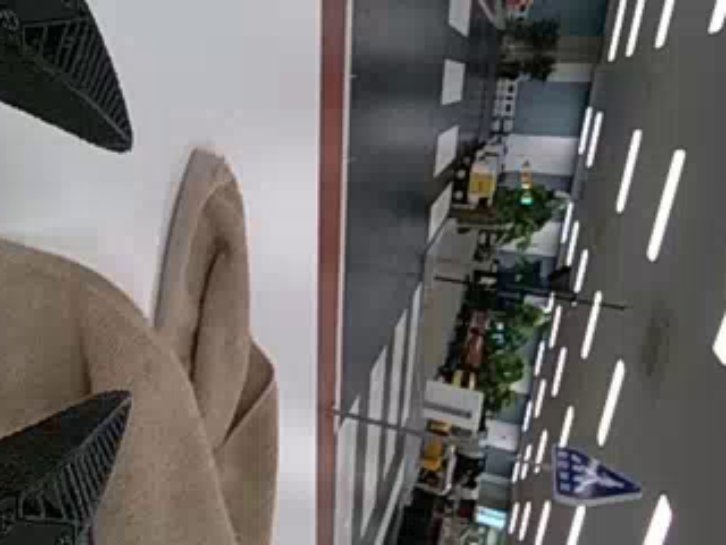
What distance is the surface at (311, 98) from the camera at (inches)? 21 in
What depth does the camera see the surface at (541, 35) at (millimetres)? 13083 mm
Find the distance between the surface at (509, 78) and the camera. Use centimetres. 1389 cm
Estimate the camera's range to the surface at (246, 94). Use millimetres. 415 mm
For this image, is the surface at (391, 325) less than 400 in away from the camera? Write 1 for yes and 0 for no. 1
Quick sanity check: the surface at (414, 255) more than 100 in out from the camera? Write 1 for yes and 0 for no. 1
